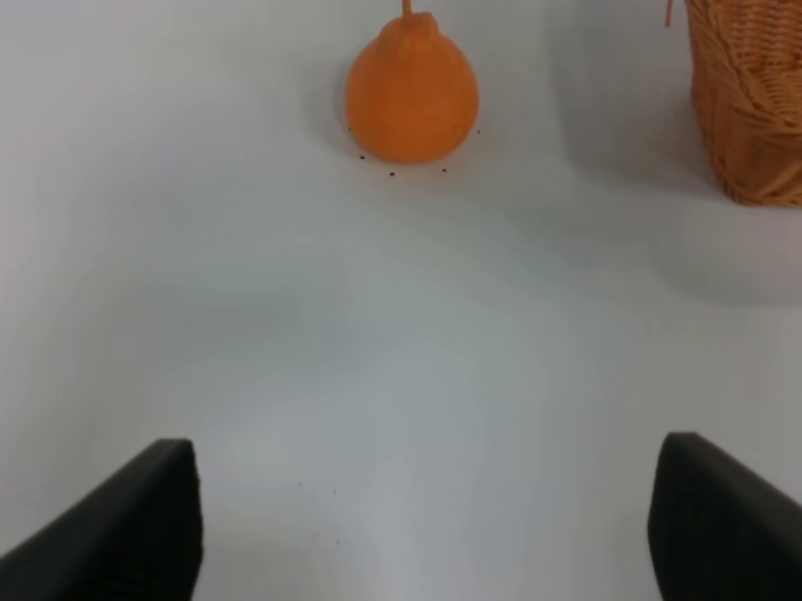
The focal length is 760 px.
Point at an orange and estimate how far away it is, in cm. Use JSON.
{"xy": [410, 88], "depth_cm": 45.4}
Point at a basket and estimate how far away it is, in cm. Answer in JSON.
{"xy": [744, 40], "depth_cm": 49.8}
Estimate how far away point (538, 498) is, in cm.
38.7
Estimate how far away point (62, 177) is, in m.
0.493
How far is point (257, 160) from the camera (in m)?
0.505
